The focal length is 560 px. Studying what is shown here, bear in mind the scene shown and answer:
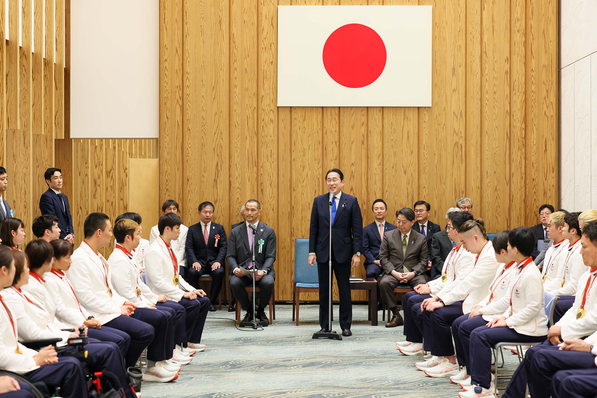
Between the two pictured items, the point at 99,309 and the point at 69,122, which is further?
the point at 69,122

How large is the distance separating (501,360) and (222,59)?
491cm

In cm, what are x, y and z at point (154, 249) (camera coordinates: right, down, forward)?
(-117, 41, 454)

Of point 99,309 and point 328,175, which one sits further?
point 328,175

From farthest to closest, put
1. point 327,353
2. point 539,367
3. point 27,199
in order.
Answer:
point 27,199, point 327,353, point 539,367

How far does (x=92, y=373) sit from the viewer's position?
3105 millimetres

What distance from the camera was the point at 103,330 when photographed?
3.52m

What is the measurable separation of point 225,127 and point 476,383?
15.7 ft

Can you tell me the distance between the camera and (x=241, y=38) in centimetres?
725

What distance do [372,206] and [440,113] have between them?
4.96 feet

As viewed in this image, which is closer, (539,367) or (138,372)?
(539,367)

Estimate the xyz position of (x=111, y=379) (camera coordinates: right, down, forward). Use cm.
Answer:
(-103, 100, 309)

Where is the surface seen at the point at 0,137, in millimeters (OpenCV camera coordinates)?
(-2961, -615, 5551)

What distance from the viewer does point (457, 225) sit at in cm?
448

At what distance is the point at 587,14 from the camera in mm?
6457

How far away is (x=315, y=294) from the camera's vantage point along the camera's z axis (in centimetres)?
731

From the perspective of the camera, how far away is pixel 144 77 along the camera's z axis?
7219 mm

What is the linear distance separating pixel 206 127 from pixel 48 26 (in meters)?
2.25

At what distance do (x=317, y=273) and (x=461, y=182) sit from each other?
2315 millimetres

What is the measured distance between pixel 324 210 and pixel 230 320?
5.76 feet

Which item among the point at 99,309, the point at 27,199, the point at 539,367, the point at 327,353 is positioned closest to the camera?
the point at 539,367

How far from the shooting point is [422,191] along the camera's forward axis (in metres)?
7.25

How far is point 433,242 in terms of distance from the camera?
659 cm
